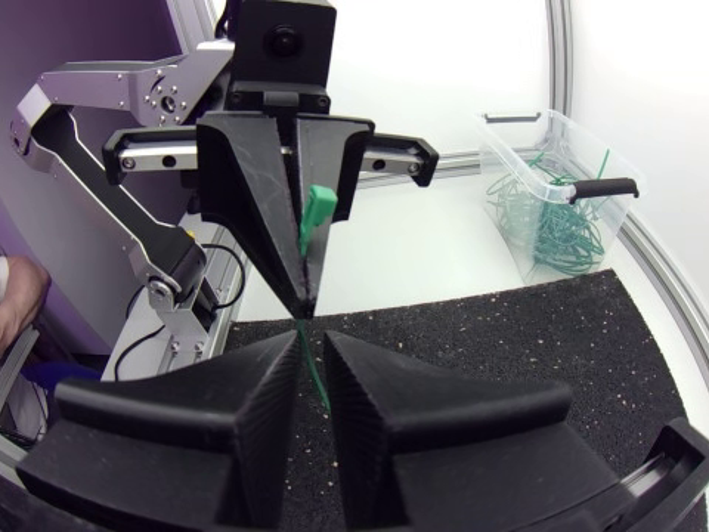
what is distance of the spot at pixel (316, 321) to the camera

about 0.44 meters

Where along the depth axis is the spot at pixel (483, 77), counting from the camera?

about 0.58 meters

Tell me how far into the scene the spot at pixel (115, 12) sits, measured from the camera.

about 0.88 meters

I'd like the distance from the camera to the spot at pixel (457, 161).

about 0.68 meters

